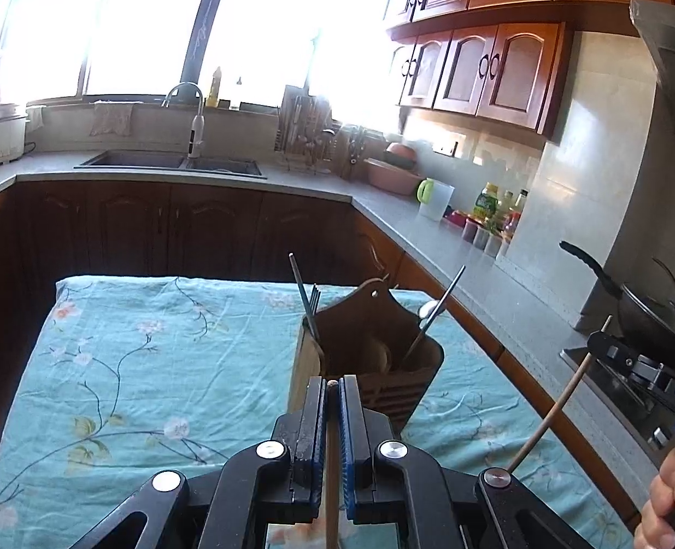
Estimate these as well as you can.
Question: how far apart the spot at pixel (308, 358) and the spot at pixel (386, 205)
Use inches.
Answer: Approx. 44.4 inches.

Question: How much distance separates the camera from the spot at pixel (529, 115)? Use inches.
Answer: Approx. 32.8 inches.

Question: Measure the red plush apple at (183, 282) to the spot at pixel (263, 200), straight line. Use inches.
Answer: I can't spot any red plush apple.

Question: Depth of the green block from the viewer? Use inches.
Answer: I can't find the green block in this picture.

Question: Please tell me the depth of the floral tablecloth at (138, 378) as seen from the camera. Use inches.
Answer: Approx. 14.0 inches.

